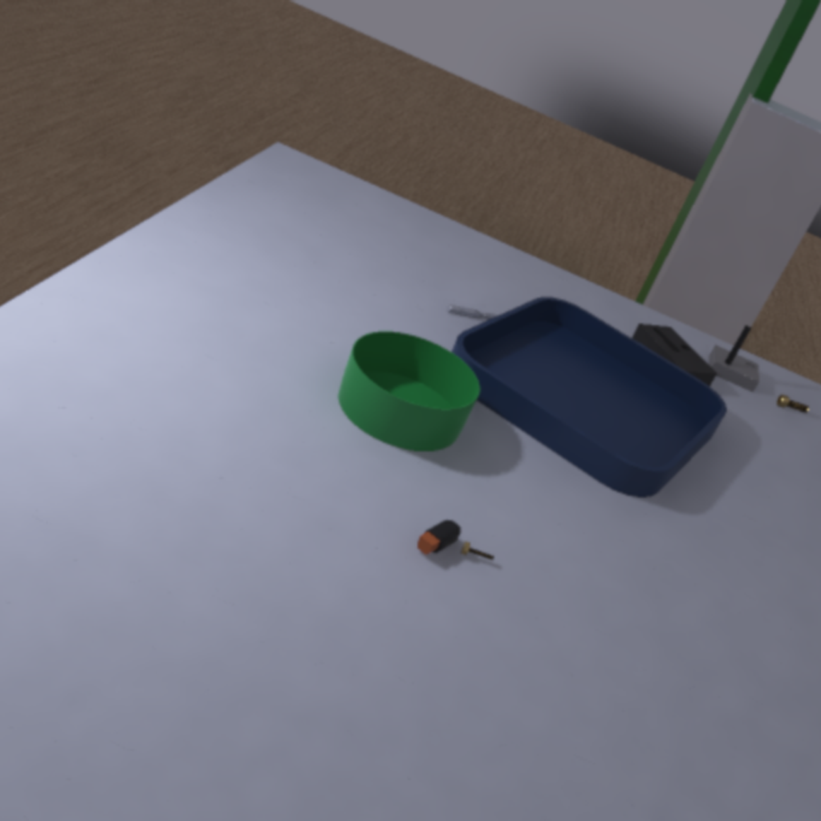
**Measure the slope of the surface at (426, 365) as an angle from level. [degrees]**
88°

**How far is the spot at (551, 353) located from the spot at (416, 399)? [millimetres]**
278 millimetres

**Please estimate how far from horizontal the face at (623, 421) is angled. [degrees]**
0°

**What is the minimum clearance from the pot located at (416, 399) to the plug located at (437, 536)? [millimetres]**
118 millimetres

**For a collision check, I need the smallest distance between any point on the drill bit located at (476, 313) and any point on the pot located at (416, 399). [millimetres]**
199 millimetres

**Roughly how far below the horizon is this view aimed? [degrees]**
31°

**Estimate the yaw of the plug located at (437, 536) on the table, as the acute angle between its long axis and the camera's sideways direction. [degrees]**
50°

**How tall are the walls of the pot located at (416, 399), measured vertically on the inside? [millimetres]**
51 millimetres

